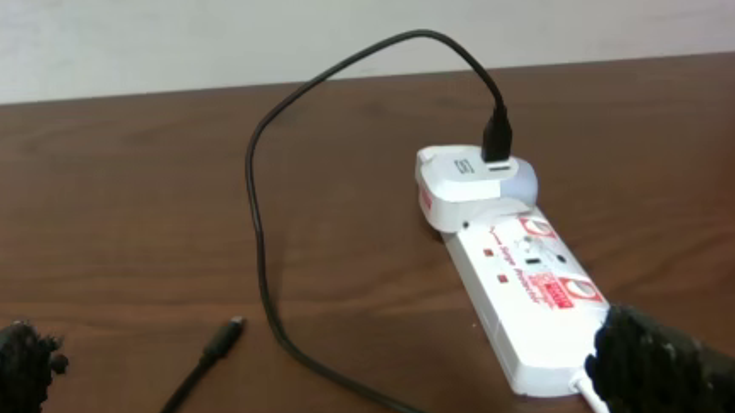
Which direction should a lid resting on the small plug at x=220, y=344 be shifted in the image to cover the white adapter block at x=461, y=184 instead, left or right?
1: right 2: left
1
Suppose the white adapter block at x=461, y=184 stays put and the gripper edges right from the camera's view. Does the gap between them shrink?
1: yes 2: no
1
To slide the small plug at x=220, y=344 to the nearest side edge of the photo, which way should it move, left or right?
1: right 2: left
2
